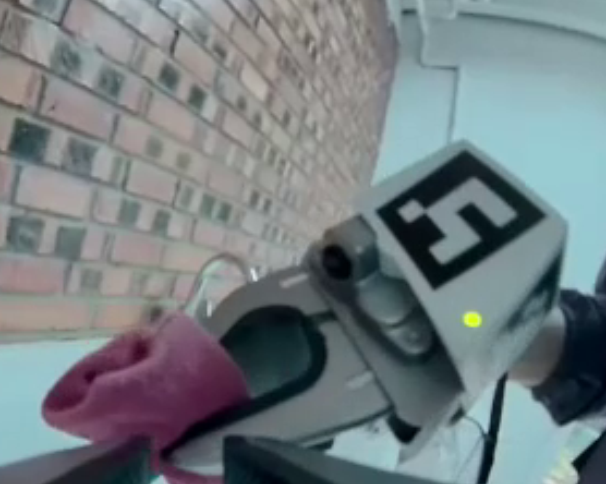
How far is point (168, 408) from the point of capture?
0.368 feet

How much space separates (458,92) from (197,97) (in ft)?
5.769

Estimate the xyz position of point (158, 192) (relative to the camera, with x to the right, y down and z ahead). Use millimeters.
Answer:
(-247, -92, 538)

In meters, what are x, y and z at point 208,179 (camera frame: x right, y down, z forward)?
(-0.188, -0.132, 0.659)

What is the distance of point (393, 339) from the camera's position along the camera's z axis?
14.1 cm

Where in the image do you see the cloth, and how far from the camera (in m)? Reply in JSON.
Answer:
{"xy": [134, 389], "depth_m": 0.103}

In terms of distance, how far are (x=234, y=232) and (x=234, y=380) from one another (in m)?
0.677

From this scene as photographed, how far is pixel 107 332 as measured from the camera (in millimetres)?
491

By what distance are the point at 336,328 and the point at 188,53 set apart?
0.569 m

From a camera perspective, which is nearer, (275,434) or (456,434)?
(275,434)

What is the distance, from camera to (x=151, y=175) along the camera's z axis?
20.28 inches

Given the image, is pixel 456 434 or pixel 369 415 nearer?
pixel 369 415

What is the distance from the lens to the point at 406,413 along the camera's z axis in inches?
5.03

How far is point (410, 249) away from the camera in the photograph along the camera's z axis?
0.139 meters

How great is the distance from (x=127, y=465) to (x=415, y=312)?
0.404 ft

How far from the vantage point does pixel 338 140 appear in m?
1.308

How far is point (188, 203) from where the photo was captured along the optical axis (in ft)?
2.031

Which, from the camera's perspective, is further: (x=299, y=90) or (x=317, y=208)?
(x=317, y=208)
